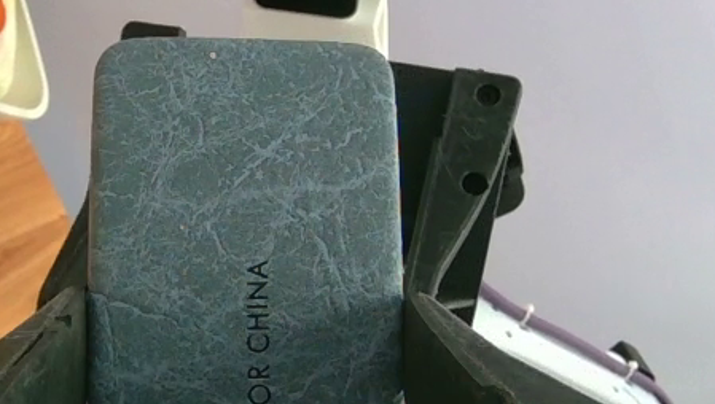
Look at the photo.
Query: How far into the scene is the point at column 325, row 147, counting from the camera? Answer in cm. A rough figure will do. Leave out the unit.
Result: 14
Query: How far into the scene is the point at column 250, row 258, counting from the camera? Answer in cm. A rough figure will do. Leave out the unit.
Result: 13
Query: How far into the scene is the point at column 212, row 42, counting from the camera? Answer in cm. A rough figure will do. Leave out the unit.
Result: 14
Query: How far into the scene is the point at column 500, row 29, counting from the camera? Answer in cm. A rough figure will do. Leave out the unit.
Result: 75
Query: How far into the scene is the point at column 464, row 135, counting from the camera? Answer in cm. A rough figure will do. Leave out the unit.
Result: 23
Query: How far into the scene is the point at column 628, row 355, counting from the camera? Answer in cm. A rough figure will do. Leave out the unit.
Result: 50
